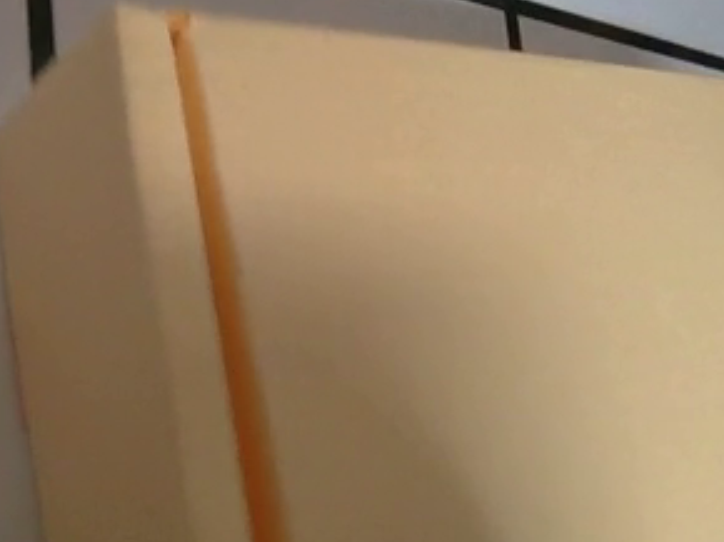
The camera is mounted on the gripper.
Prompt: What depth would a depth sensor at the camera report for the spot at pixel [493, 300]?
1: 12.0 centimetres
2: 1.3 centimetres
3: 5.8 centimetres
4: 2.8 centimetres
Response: 1: 12.0 centimetres

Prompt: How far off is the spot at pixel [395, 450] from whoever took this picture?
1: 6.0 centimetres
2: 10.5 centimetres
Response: 2: 10.5 centimetres

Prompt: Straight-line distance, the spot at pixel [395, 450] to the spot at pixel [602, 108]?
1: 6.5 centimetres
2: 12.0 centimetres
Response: 1: 6.5 centimetres

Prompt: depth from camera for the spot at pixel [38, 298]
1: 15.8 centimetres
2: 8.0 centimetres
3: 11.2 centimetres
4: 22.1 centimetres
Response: 3: 11.2 centimetres

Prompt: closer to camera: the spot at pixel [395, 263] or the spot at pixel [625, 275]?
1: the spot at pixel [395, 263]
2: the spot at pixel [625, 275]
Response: 1: the spot at pixel [395, 263]

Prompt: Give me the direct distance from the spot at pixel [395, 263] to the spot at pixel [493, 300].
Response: 1.5 centimetres

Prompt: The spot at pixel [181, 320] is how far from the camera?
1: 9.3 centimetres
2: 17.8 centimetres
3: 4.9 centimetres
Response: 1: 9.3 centimetres

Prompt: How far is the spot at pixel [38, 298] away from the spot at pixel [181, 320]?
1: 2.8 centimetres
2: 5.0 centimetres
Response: 1: 2.8 centimetres

